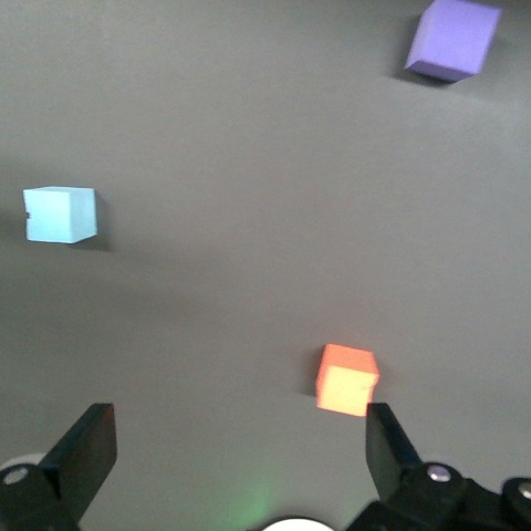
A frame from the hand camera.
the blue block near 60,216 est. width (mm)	81
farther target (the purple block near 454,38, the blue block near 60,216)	blue block
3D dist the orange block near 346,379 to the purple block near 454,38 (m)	0.392
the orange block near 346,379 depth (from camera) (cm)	52.8
